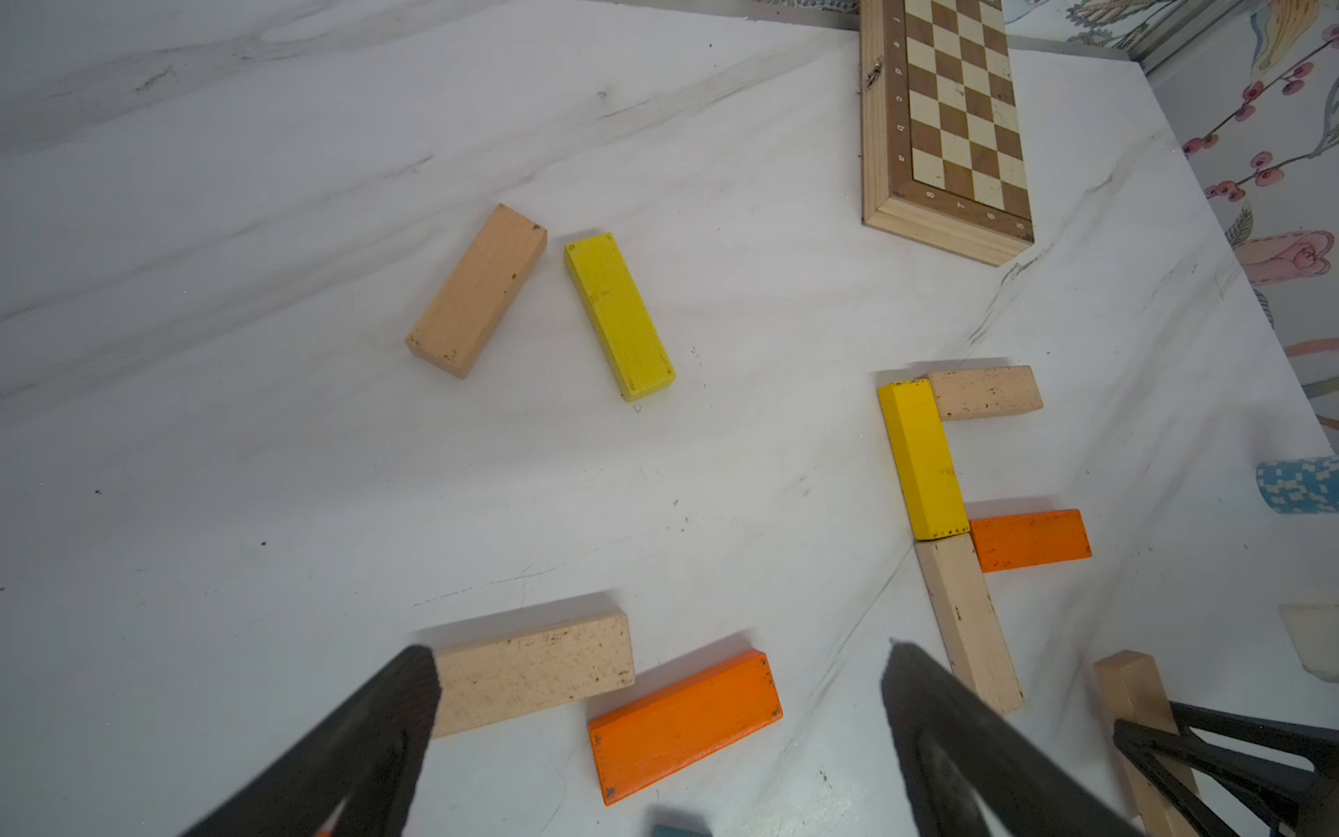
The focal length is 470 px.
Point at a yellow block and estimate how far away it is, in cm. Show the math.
Position in the image: (639, 361)
Edges: (587, 239), (652, 391)
Apparent size = sqrt((652 - 587)^2 + (391 - 239)^2) = 165 px
True size: about 8.9 cm
Distance from the camera = focal length * true size / apparent size = 470 * 8.9 / 165 = 25.4 cm
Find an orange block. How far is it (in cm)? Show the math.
Position in the image: (690, 719)
Edges: (596, 764), (774, 684)
Apparent size = sqrt((774 - 596)^2 + (764 - 684)^2) = 195 px
True size: about 8.7 cm
Distance from the camera = focal length * true size / apparent size = 470 * 8.7 / 195 = 21.0 cm
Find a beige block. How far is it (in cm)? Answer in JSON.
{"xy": [518, 675], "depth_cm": 20.1}
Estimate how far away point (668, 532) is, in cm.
24.6
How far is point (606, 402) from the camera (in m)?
0.256
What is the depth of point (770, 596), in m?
0.251
